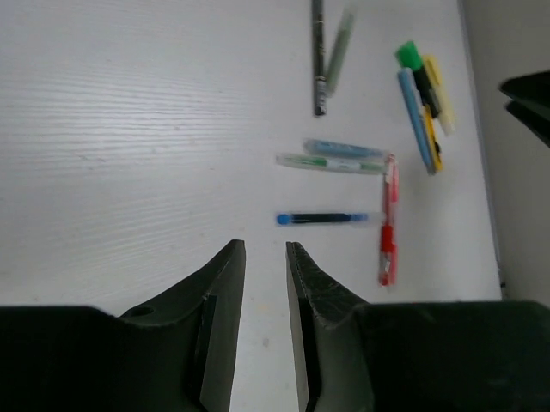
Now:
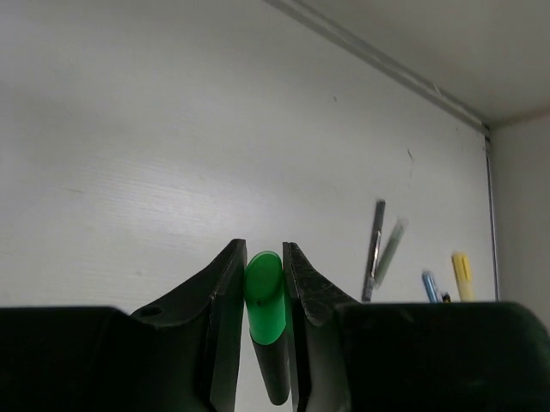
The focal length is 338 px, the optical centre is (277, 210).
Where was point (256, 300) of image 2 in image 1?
moved
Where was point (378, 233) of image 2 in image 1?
[321, 22]
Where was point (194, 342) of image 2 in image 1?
on the gripper
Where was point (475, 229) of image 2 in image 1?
[443, 25]
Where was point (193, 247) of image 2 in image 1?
[15, 42]
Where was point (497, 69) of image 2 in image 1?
out of view
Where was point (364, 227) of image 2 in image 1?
[300, 17]
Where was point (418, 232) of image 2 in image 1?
[373, 26]
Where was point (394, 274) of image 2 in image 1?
[352, 80]
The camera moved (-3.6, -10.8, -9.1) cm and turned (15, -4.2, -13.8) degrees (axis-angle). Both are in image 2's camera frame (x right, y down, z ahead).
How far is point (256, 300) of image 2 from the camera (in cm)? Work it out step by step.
Same point in image 1: it moved, so can't triangulate
Depth ≈ 13.0 cm
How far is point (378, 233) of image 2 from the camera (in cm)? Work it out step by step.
Same point in image 1: (321, 22)
Lens distortion: small
Without the rotation = (321, 22) rotated by (-15, 4.2, 13.8) degrees = (371, 139)
Parallax in y = 139 − 233 = -94 px
Pixels from centre = 139 − 210 = -71 px
Depth = (focal length × move down − pixels from centre × move ahead) ÷ parallax = (338 × (-10.8) − (-71) × (-9.1)) ÷ (-94) = (-3650.4 − 646.1) ÷ (-94) = -4296.5 ÷ (-94) = 45.7 cm
